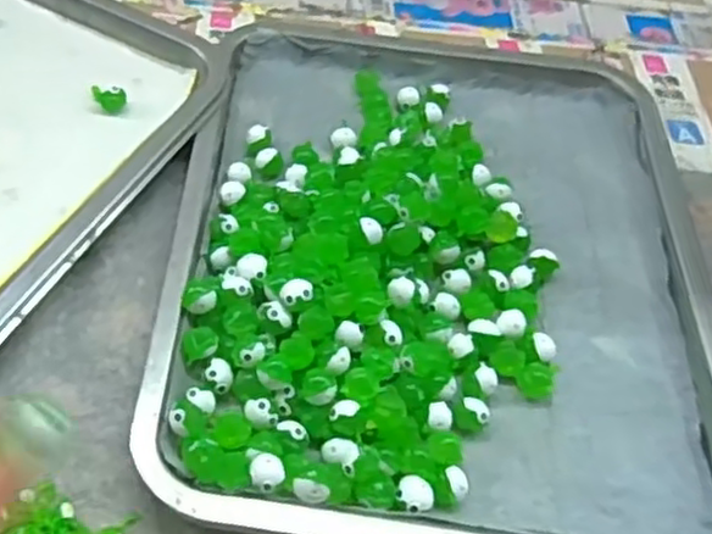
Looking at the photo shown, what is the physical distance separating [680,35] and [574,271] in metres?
0.241

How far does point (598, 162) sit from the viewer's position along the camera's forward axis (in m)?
0.500

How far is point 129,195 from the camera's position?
410 millimetres

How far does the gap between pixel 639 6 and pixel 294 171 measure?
31.4 cm

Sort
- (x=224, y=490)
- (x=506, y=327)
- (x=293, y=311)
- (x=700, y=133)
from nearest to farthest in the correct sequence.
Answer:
(x=224, y=490)
(x=293, y=311)
(x=506, y=327)
(x=700, y=133)

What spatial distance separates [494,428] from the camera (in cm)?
39.2

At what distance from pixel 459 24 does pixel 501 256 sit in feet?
0.664

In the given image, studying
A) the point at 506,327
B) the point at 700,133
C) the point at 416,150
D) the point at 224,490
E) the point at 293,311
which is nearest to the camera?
the point at 224,490

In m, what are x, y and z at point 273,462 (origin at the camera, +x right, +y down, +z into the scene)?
(-0.035, 0.078, 0.339)

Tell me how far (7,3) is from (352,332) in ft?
1.015

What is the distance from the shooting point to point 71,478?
1.124 feet

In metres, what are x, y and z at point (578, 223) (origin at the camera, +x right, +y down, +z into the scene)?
(0.115, -0.025, 0.467)

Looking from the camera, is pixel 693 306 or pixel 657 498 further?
pixel 693 306

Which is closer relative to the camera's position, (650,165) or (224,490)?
(224,490)

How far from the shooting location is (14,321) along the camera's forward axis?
1.161ft

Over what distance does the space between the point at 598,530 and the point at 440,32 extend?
12.80 inches

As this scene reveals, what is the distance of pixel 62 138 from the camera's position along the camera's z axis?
442mm

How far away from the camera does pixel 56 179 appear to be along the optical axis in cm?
42.8

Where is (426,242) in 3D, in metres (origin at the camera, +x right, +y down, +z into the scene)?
(0.033, -0.014, 0.430)

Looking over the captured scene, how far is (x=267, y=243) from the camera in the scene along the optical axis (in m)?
0.402

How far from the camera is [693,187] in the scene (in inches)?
20.22

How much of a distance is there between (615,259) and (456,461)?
157mm

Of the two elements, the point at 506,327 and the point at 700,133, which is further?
the point at 700,133
